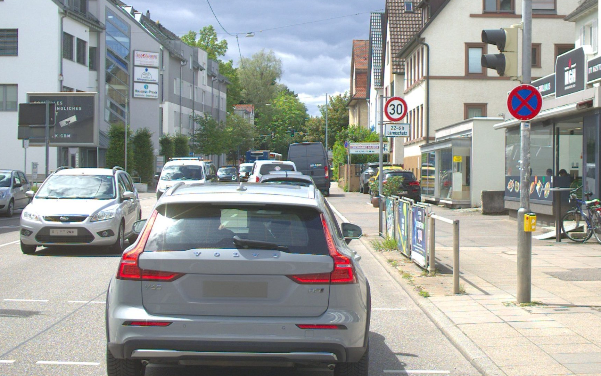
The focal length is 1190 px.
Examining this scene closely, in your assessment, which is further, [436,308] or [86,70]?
[86,70]

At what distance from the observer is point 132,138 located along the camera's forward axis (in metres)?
71.3

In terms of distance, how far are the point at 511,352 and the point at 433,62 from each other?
49.0 meters

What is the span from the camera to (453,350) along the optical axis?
10751mm

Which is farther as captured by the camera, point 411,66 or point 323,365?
point 411,66

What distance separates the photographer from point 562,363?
9695 millimetres

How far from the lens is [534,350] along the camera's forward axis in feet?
34.1

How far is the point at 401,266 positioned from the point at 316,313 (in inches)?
465

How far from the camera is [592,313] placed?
12.7 meters

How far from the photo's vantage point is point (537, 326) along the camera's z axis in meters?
11.8

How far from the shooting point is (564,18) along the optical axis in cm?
5645

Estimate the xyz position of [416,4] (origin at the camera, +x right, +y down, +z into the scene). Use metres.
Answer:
(7.38, -11.67, 76.07)

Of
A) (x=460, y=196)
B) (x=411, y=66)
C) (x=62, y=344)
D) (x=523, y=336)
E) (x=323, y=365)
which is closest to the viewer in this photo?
(x=323, y=365)

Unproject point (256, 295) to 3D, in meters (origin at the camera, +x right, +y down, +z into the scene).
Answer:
(-0.28, 0.68, 7.60)

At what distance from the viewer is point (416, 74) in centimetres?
6616

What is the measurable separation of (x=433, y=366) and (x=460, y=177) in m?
32.0

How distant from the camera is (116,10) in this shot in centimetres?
7949

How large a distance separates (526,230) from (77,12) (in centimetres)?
4666

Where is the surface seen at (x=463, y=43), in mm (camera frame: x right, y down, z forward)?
(7730, -6821, 56494)

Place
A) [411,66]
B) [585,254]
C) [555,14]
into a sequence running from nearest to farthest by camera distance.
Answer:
[585,254] → [555,14] → [411,66]

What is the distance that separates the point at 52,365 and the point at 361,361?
2.90m

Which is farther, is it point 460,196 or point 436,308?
point 460,196

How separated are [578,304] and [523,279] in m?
3.02
